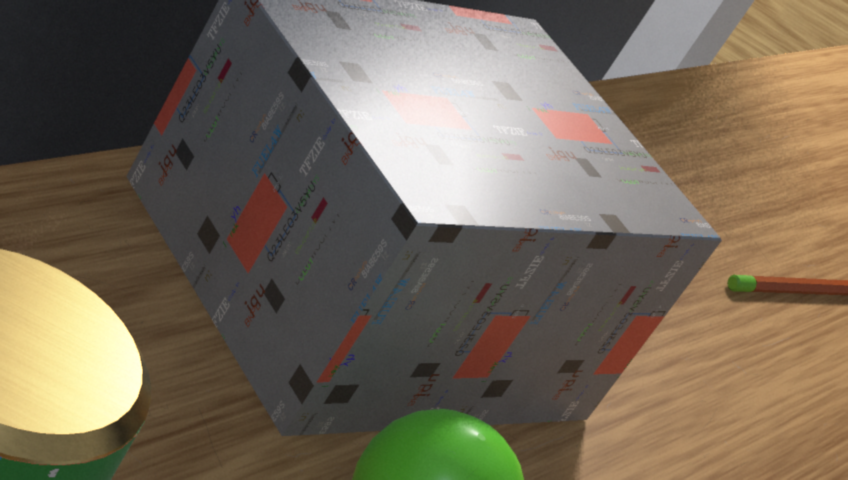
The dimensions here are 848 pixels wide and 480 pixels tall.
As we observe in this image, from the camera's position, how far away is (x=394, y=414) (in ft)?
2.106

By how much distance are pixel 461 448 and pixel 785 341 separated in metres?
0.339

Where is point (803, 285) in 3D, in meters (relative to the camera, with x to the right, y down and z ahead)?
(0.190, 0.023, 0.905)

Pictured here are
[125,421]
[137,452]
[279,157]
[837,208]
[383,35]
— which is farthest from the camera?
[837,208]

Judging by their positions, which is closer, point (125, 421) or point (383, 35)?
point (125, 421)

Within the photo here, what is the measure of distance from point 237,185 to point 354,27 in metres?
0.073

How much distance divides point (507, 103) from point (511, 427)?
124 millimetres

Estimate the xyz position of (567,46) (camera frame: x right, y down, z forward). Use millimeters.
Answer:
(109, -147, 1373)

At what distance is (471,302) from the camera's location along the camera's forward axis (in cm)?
61.6

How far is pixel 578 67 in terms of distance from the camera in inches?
55.73

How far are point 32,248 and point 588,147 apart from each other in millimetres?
206

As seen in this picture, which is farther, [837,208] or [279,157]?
[837,208]

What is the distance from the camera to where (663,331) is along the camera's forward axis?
80.9cm

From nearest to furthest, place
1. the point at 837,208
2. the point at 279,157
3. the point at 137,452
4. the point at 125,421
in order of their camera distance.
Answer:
the point at 125,421
the point at 137,452
the point at 279,157
the point at 837,208

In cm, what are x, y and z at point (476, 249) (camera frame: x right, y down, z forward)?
(1.7, 0.3, 59.5)

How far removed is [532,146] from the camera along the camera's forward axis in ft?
2.140

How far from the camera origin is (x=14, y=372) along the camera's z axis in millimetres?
384

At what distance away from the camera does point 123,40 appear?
96.2 centimetres

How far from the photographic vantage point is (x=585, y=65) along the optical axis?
1.423 m

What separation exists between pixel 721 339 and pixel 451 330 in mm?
245

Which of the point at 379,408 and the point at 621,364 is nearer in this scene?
the point at 379,408

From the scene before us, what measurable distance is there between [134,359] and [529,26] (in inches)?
14.40

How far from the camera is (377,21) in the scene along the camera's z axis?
26.32 inches
